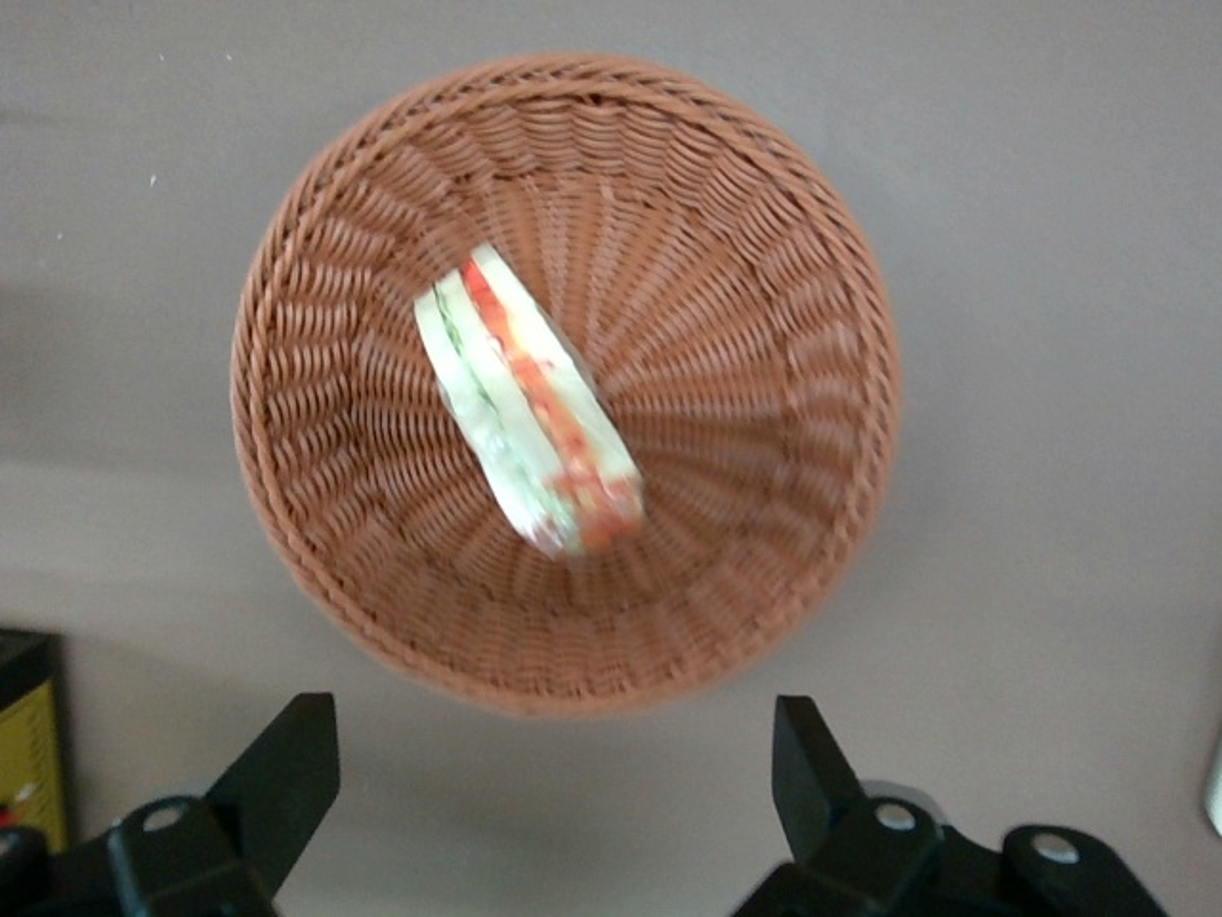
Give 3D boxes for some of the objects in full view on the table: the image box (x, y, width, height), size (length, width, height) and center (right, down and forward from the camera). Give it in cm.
- white object: [414, 245, 229, 311], [12.0, 5.1, 13.3], [-3.5, -3.0, 31.1] cm

